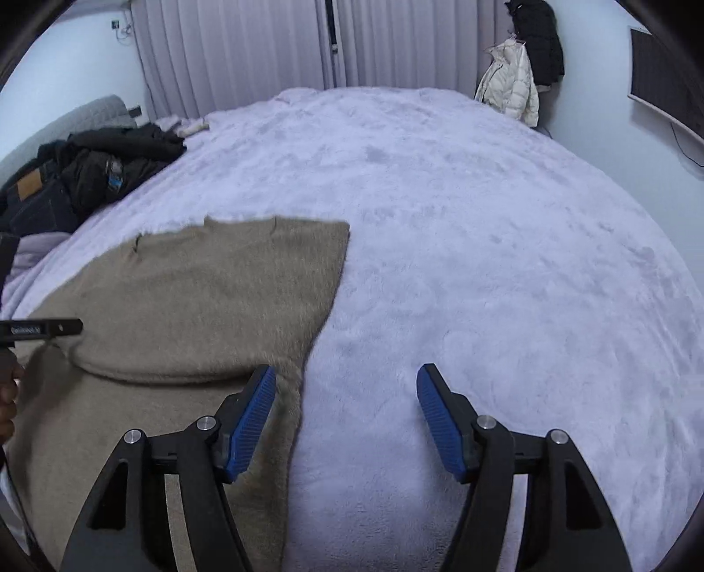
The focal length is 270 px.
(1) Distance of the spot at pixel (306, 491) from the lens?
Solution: 10.6cm
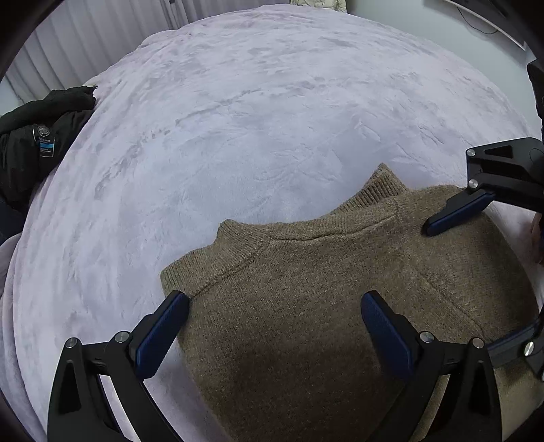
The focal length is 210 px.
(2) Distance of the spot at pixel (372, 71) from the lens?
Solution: 21.6cm
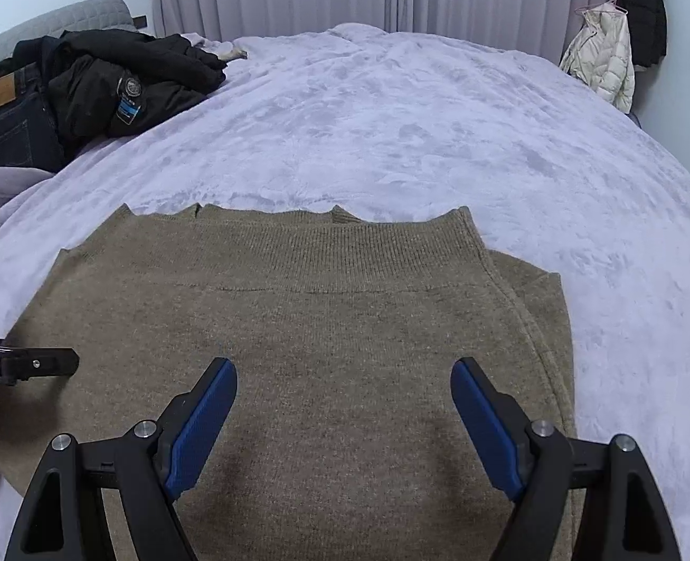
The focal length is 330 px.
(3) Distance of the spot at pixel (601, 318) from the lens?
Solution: 18.4cm
